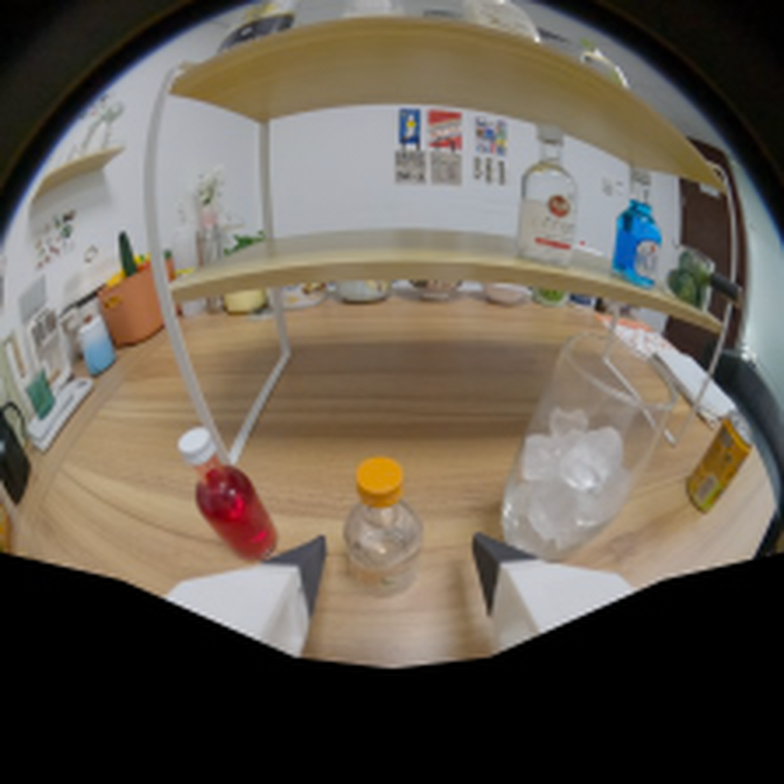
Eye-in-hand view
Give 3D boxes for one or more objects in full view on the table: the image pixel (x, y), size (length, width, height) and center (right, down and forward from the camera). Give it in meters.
clear bottle with orange cap: [383, 537]; [0.035, 0.026, 0.097]; [-0.004, 0.075, 0.133] m
red liquid bottle: [225, 495]; [0.036, 0.024, 0.097]; [-0.088, 0.066, 0.147] m

